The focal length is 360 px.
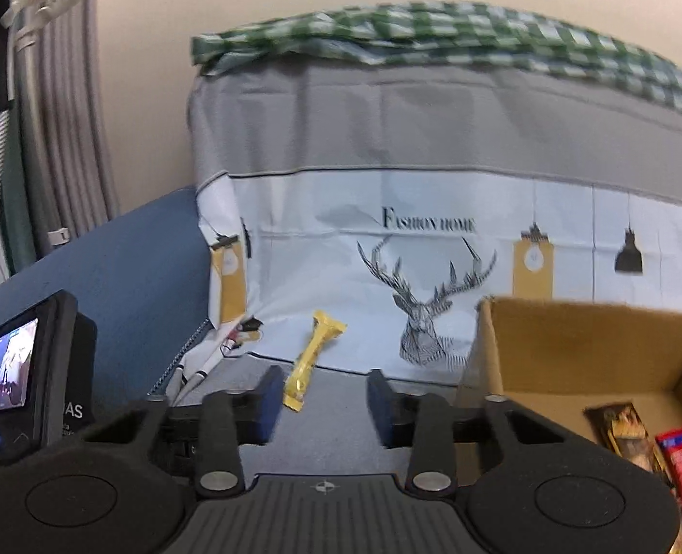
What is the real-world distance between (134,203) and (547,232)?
89.2 cm

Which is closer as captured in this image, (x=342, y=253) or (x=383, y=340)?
(x=383, y=340)

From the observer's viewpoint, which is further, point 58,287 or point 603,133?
point 603,133

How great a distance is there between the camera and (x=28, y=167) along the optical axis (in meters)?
0.49

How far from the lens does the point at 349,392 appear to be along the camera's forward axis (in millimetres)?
360

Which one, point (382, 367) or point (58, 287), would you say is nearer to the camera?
point (58, 287)

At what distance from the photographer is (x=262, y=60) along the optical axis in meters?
0.46

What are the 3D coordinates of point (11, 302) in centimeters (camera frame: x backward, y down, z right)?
(-21.4, 1.8, -28.1)

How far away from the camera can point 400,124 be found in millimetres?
460

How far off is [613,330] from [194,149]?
1.765 feet

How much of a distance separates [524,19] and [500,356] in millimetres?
610

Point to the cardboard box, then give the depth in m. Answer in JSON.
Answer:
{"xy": [596, 349], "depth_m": 0.269}

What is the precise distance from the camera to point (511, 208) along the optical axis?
0.45m

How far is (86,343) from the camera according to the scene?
0.456 ft

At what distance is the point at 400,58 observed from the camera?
43.6 cm

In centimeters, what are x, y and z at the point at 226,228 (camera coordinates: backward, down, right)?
(-43.8, -6.2, -14.4)

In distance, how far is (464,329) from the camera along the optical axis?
45.0 cm

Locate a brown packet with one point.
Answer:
[630, 431]

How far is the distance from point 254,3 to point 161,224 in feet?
1.74
